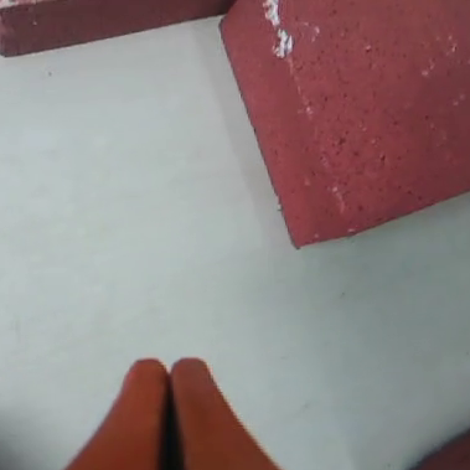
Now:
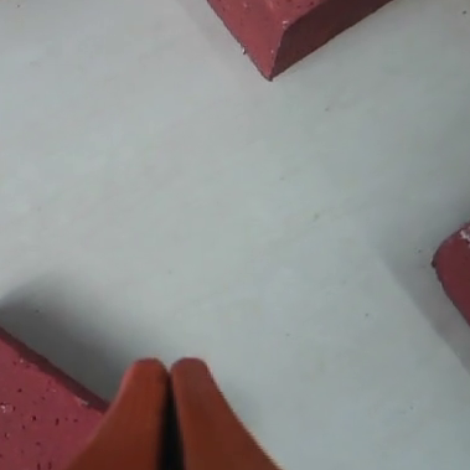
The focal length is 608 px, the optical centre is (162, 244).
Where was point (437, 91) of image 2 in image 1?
[443, 304]
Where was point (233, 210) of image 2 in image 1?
[226, 382]
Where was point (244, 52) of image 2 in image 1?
[280, 210]
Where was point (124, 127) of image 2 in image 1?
[136, 257]
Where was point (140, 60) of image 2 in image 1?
[172, 184]
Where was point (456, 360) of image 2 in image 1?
out of view
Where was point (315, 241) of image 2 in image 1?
[297, 435]
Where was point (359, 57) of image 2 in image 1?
[384, 248]
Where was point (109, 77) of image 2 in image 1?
[134, 194]
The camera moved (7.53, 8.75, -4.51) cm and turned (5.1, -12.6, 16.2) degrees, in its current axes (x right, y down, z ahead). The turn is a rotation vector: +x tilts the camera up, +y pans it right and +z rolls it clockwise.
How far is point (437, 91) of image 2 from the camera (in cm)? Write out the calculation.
Same point in image 1: (443, 304)
Lens distortion: small
Without the rotation = (443, 304) rotated by (-5.1, 12.6, -16.2) degrees = (643, 257)
Disparity in x = 643 - 437 = 206 px
Pixels from centre = 643 - 162 = 481 px
Depth = (focal length * move right - pixels from centre * move ahead) / disparity = (608 * 7.53 - 481 * (-4.51)) / 206 = (4578.24 - (-2169.31)) / 206 = 6747.55 / 206 = 32.8 cm
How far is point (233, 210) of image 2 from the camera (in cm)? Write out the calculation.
Same point in image 1: (226, 382)
Lens distortion: small
Without the rotation = (226, 382) rotated by (-5.1, 12.6, -16.2) degrees = (416, 404)
Disparity in y = 404 - 210 = 194 px
Pixels from centre = 404 - 244 = 160 px
Depth = (focal length * move down - pixels from centre * move ahead) / disparity = (608 * 8.75 - 160 * (-4.51)) / 194 = (5320 - (-721.6)) / 194 = 6041.6 / 194 = 31.1 cm
